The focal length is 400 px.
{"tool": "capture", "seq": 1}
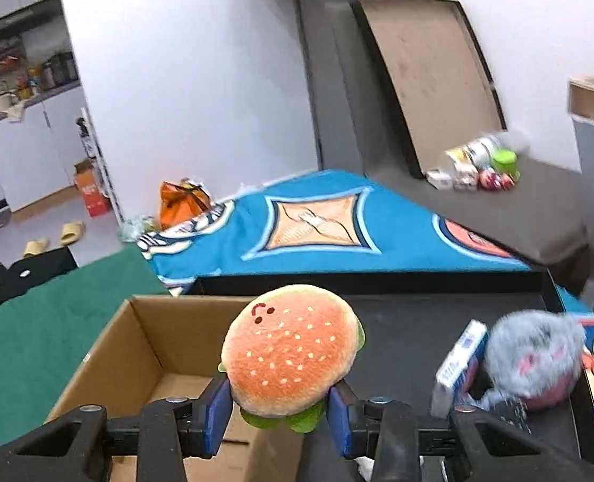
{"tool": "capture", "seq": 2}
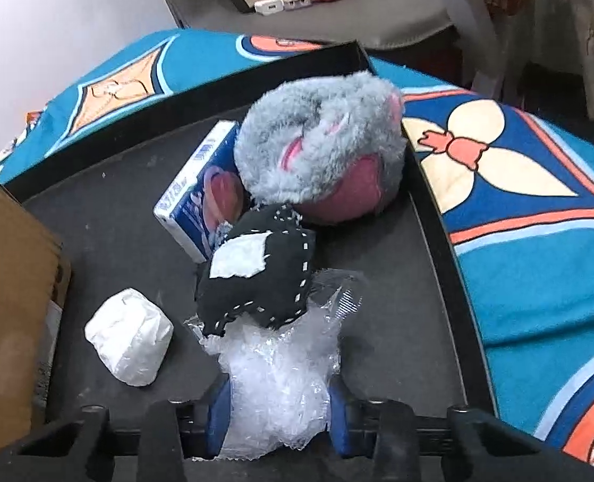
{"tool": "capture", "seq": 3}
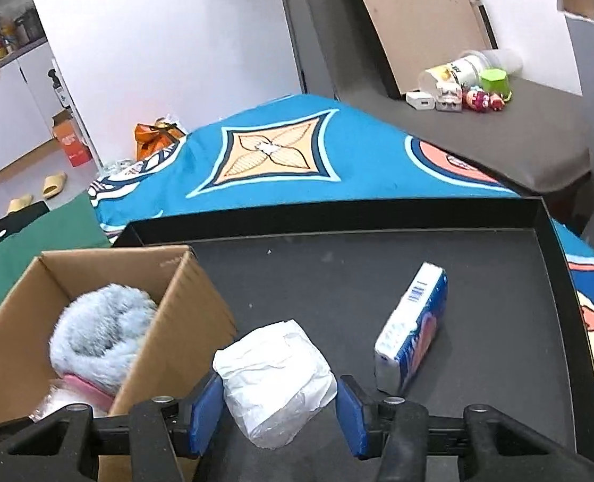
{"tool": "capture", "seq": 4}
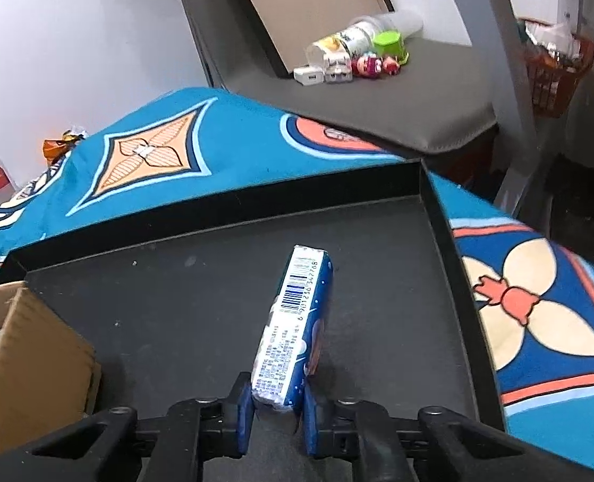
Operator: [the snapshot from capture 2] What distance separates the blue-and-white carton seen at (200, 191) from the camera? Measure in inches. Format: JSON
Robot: {"result_in": 8.0}
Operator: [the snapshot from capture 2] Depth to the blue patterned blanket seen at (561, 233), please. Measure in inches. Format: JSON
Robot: {"result_in": 7.3}
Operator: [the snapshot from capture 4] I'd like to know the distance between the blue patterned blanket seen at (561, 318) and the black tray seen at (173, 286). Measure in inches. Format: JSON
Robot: {"result_in": 11.0}
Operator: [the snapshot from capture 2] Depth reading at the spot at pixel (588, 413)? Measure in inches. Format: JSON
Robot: {"result_in": 5.2}
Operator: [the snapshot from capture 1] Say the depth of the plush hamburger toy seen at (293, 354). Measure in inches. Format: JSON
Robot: {"result_in": 4.5}
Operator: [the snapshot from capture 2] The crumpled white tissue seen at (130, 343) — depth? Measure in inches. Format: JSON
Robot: {"result_in": 7.2}
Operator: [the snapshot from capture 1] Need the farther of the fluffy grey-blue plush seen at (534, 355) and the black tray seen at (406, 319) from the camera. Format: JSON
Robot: {"result": "black tray"}
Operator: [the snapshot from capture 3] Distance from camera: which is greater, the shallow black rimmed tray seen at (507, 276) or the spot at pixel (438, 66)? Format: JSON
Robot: {"result": "spot at pixel (438, 66)"}
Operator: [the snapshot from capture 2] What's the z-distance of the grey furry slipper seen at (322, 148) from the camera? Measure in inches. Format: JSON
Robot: {"result_in": 7.1}
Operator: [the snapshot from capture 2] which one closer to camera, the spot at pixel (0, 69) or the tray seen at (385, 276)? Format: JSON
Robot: {"result": "tray seen at (385, 276)"}
